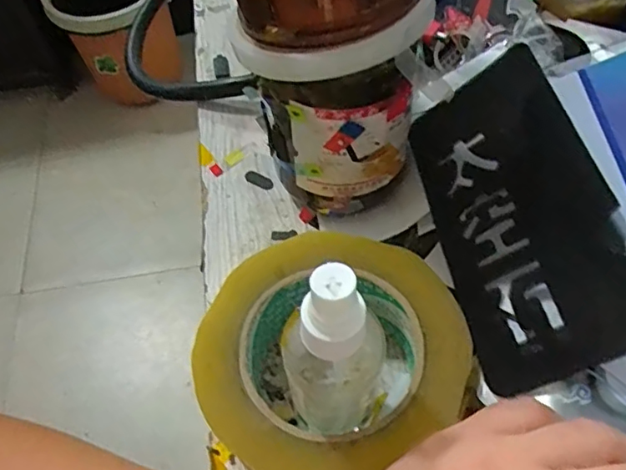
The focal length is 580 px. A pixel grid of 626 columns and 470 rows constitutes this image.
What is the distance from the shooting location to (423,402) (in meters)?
0.247

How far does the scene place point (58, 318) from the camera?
3.913ft

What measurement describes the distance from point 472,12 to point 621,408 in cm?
28.1

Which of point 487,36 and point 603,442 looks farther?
point 487,36

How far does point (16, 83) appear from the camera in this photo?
1.508 metres

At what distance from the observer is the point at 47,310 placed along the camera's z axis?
119.2cm

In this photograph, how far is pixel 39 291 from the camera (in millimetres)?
1190

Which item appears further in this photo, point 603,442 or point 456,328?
point 456,328

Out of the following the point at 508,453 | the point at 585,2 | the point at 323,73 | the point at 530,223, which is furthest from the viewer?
the point at 585,2

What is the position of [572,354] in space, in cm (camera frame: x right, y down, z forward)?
(10.5, 4.8, 23.4)

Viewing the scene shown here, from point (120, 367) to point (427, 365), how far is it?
103.3 centimetres

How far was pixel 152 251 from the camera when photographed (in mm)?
1244

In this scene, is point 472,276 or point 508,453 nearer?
point 508,453

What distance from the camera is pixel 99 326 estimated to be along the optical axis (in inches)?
46.87

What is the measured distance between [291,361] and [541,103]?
17.7 centimetres

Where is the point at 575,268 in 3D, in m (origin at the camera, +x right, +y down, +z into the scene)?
(0.114, 0.014, 0.249)

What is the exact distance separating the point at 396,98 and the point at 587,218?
10.2cm

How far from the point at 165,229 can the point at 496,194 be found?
3.448ft

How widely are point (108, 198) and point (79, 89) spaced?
0.427 m

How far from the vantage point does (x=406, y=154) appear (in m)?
0.334

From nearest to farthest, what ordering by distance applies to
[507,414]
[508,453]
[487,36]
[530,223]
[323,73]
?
[508,453]
[507,414]
[323,73]
[530,223]
[487,36]

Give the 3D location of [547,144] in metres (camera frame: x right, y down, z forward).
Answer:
(0.113, -0.044, 0.275)

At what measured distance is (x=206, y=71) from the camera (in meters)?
0.442
